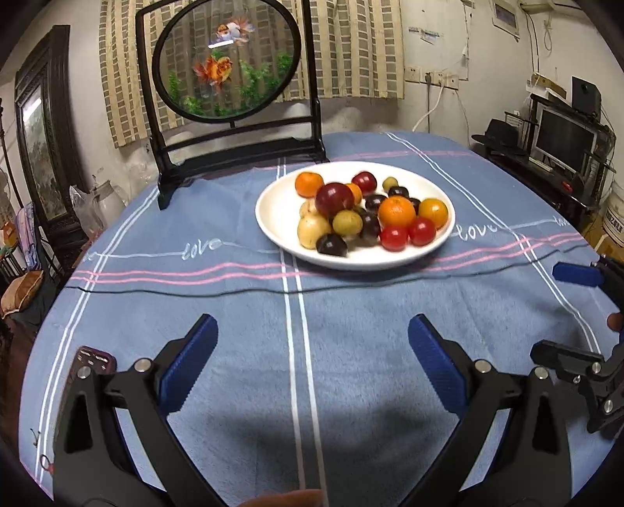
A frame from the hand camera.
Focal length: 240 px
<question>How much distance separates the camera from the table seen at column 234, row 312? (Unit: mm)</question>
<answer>209 millimetres</answer>
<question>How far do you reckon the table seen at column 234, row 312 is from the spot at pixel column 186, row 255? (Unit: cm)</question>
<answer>12.1 centimetres</answer>
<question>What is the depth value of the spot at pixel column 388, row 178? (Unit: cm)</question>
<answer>33.8 centimetres</answer>
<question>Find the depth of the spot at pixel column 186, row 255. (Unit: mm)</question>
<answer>277 millimetres</answer>
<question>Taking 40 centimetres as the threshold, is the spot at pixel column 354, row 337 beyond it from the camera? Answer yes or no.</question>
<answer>no</answer>
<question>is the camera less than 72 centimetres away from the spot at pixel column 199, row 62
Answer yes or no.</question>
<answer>yes</answer>
